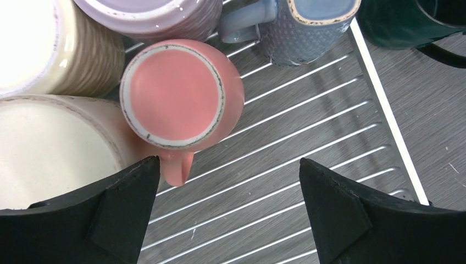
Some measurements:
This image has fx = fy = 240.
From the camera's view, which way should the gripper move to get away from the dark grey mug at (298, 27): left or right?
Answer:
left
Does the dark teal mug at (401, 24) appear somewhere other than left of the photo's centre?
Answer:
yes
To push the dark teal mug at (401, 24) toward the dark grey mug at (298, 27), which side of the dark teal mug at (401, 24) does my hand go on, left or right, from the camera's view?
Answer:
right
